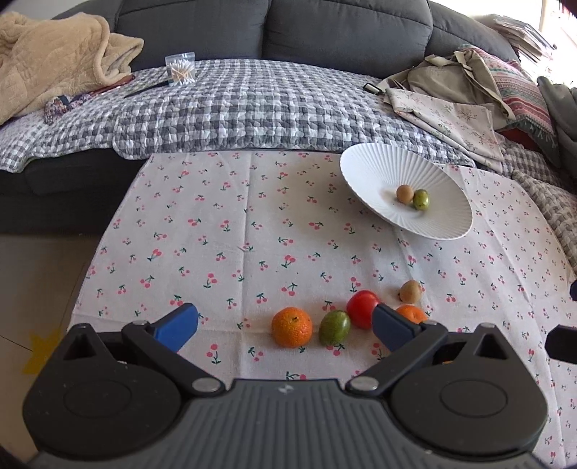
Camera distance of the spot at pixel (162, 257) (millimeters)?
288 millimeters

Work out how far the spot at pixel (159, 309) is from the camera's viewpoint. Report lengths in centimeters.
24.8 centimeters

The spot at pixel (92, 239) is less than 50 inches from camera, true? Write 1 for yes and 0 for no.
1

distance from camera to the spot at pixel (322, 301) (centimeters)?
27.3 centimeters

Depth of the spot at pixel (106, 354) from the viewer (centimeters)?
6.4 centimeters

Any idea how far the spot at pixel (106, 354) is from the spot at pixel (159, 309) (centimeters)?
20.1 centimeters

